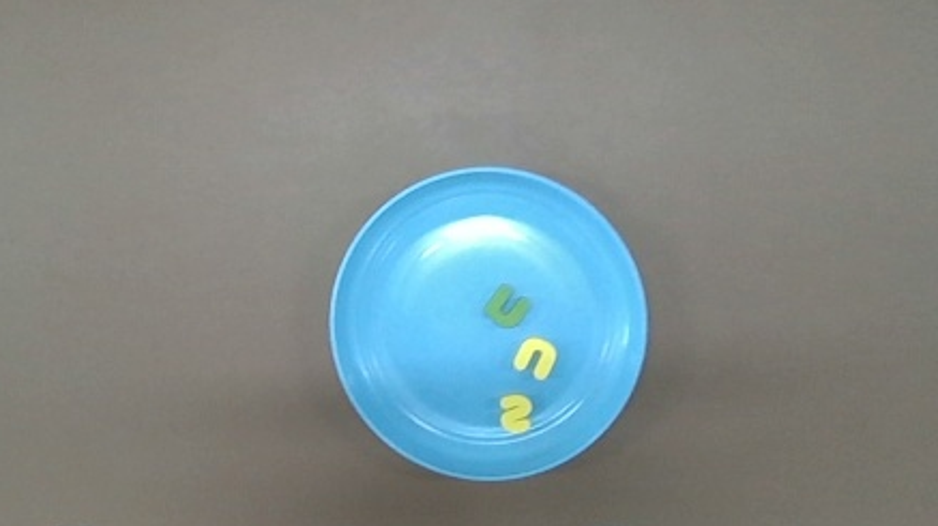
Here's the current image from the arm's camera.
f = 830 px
Is the blue plate at 486,297 more than 13 inches wide, edge to edge?

no

